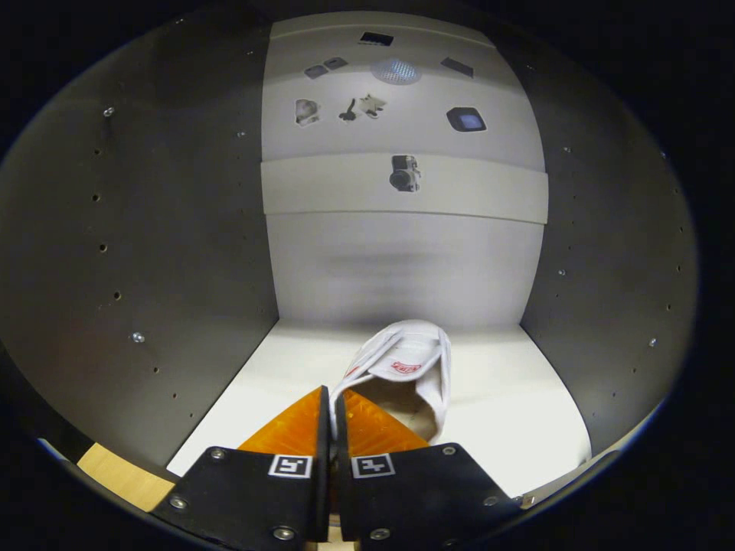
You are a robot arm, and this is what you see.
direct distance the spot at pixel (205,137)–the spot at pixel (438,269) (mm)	286
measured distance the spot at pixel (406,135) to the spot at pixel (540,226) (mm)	201
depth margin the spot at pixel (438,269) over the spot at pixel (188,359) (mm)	138
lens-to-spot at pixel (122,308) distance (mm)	92
